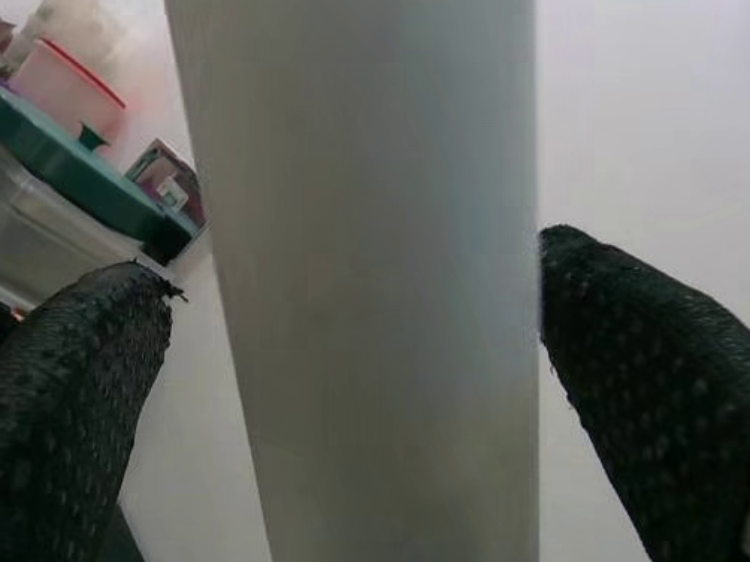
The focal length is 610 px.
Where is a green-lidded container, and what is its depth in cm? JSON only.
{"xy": [50, 154], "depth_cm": 67.9}
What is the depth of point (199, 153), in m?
0.084
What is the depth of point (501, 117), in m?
0.071
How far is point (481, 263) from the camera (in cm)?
7.6
